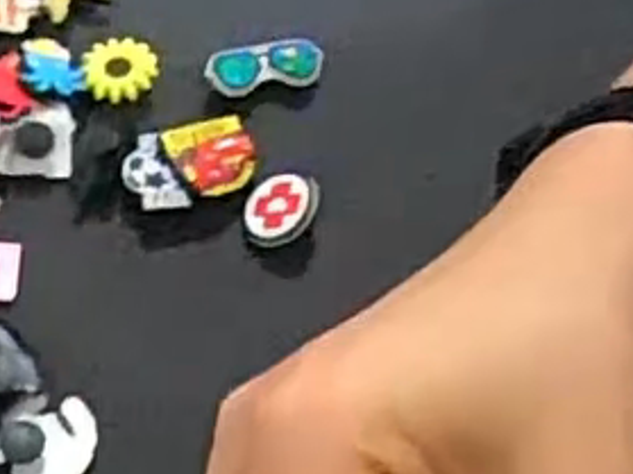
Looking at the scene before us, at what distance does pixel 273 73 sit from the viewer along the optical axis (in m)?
0.41

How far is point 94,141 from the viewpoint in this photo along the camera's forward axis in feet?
1.29

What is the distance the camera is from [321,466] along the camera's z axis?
217mm

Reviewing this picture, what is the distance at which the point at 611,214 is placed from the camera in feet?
0.88

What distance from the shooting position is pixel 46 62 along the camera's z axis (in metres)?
0.39

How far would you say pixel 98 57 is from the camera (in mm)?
402

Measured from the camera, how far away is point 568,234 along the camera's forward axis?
26.5 cm

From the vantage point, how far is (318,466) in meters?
0.22

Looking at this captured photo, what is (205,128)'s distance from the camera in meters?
0.39
